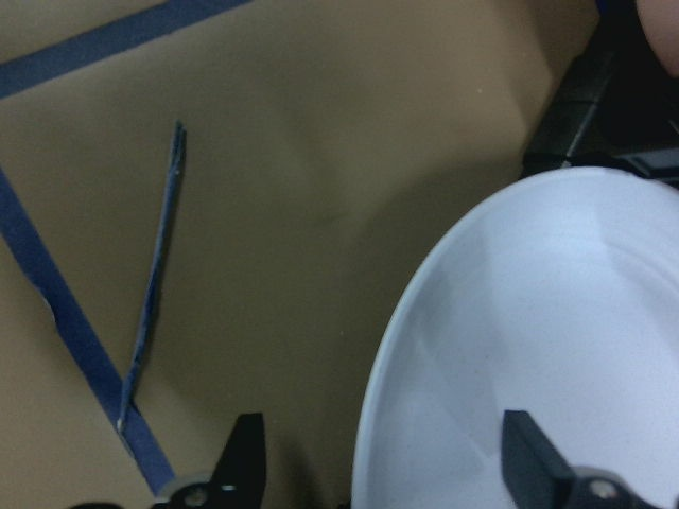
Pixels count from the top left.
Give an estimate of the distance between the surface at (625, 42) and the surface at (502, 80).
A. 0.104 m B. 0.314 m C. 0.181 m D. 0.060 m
D
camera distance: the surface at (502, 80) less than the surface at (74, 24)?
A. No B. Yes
A
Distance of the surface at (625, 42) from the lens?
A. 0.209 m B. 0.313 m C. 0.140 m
A
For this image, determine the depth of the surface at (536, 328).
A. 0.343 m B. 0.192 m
B
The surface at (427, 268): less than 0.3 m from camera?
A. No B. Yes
B
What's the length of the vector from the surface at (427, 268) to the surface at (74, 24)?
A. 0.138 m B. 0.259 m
A
